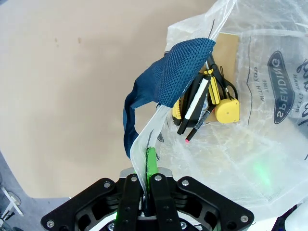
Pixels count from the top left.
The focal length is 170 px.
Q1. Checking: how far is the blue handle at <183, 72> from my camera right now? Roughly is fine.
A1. Approx. 4 in.

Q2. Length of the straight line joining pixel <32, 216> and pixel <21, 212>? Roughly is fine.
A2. Approx. 7 in.

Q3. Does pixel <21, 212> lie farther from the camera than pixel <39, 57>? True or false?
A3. True.

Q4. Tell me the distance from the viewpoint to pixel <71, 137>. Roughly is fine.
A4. Approx. 12 in.

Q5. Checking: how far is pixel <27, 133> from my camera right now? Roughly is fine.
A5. Approx. 12 in.

